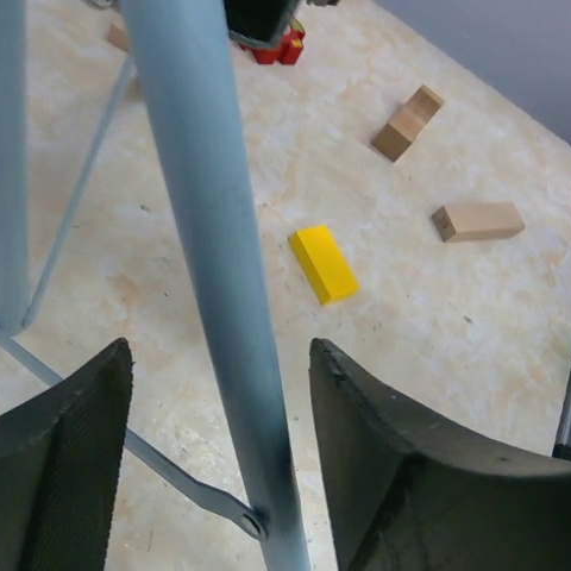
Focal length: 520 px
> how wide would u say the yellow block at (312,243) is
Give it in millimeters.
28 millimeters.
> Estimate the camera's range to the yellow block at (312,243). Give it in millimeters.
332 millimeters.
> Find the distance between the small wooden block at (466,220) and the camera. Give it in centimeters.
38.7 centimeters.
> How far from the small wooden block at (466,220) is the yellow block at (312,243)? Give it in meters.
0.140 meters.
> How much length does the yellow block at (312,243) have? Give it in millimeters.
50 millimeters.
